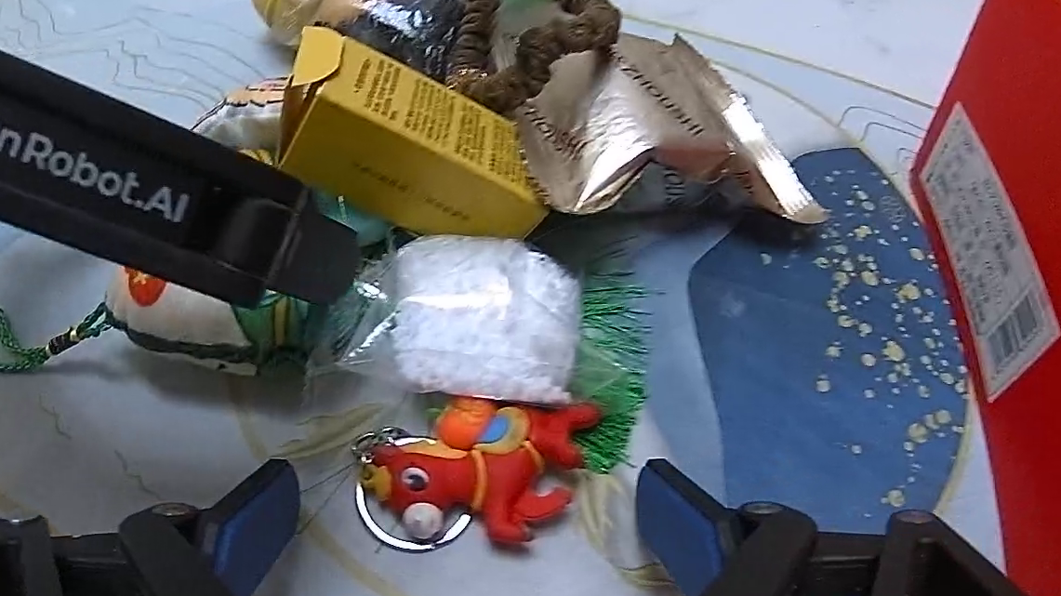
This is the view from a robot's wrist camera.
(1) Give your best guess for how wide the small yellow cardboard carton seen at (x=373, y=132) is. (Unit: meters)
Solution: The small yellow cardboard carton seen at (x=373, y=132): about 0.04 m.
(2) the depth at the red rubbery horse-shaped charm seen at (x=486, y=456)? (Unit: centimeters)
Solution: 16 cm from the camera.
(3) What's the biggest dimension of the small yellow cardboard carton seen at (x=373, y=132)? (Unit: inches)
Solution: Estimated 3 in.
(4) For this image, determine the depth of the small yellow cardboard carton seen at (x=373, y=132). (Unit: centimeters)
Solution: 17 cm, roughly.
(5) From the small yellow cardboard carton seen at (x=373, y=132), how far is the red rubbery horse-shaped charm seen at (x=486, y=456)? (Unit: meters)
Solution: About 0.08 m.
